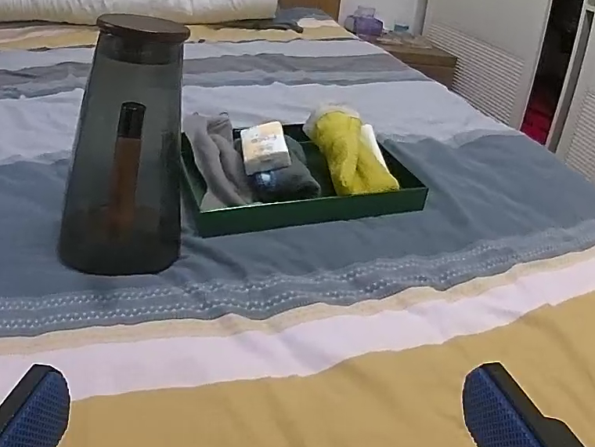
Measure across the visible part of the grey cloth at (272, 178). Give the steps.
True span: about 7.5 cm
Edges: (253, 188), (305, 164)
Span in the image = sqrt((305 - 253)^2 + (188 - 164)^2) = 57 px
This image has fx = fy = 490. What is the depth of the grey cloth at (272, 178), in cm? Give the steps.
Depth = focal length * true span / span in the image = 490 * 7.5 / 57 = 64.5 cm
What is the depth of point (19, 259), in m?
0.462
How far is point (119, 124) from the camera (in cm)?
46.3
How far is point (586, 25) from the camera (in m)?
1.398
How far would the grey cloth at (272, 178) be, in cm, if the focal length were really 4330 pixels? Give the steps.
Depth = focal length * true span / span in the image = 4330 * 7.5 / 57 = 569.7 cm
